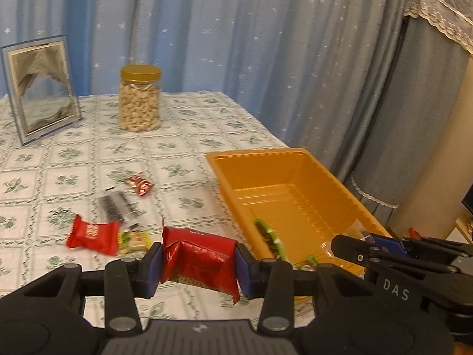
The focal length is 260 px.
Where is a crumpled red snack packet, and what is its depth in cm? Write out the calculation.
Position in the image: (201, 261)
Endpoints: (196, 286), (208, 233)
Size in the image = √((208 − 196)² + (286 − 233)²) = 54 px
Actual size ≈ 3.1 cm
Distance = focal length × actual size ÷ size in the image = 260 × 3.1 ÷ 54 = 14.9 cm
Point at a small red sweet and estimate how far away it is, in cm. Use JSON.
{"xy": [140, 183], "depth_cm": 41.5}
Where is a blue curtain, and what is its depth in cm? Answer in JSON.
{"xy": [224, 27], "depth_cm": 75.3}
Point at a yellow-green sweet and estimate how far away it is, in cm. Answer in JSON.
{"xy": [134, 240], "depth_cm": 32.3}
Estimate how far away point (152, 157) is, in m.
0.496
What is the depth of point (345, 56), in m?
1.024
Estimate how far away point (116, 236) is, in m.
0.327
